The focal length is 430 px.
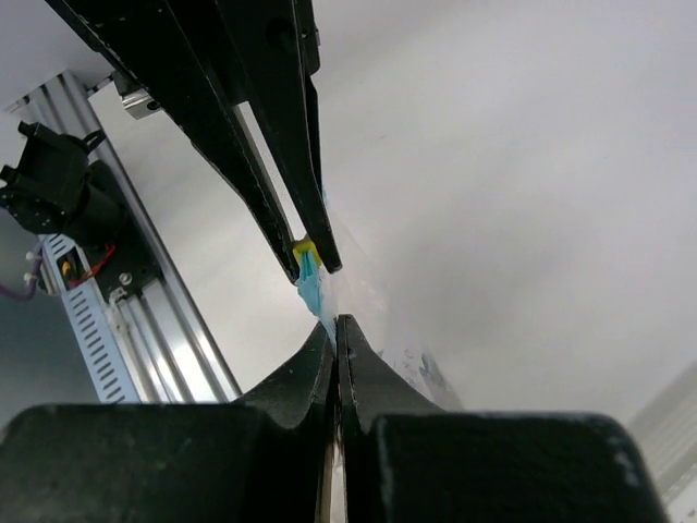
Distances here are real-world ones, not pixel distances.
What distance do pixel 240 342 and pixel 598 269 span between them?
13.55 inches

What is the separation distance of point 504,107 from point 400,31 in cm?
17.3

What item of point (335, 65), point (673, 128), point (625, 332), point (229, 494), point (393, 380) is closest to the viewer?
point (229, 494)

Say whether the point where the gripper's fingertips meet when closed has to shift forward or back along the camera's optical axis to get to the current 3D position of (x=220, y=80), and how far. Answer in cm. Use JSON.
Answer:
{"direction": "back", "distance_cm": 3.1}

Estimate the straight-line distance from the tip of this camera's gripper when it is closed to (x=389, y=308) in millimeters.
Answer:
262

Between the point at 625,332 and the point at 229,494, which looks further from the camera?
the point at 625,332

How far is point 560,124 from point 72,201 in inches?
19.53

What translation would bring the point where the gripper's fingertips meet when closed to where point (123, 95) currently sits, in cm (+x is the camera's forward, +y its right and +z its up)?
(1.0, -8.1, 8.4)

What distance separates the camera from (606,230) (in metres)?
0.39

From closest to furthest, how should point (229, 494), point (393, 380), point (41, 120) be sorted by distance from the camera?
point (229, 494) → point (393, 380) → point (41, 120)

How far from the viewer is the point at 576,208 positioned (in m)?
0.40

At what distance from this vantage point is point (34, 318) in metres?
0.49

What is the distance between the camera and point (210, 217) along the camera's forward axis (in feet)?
1.60

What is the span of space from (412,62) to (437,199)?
0.19 meters

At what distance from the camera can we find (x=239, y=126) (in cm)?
12.3

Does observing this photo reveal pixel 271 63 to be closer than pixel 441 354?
Yes

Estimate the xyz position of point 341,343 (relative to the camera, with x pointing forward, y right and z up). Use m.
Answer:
(0.112, -0.002, -0.021)

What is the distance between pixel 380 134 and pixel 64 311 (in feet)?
1.35

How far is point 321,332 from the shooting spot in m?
0.12

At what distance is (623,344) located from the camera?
0.35 meters

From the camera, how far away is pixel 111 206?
1.573 feet

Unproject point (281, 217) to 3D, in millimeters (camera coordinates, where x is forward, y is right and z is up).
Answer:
(140, -22, 16)

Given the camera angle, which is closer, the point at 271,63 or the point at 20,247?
the point at 271,63

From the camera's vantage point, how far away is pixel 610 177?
0.41 meters

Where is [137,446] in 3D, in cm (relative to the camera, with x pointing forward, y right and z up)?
(3.2, -1.6, -1.4)

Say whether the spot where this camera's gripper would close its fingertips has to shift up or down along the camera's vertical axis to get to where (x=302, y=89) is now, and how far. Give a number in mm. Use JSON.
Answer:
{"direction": "up", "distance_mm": 70}

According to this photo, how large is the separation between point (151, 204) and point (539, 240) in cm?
43.5
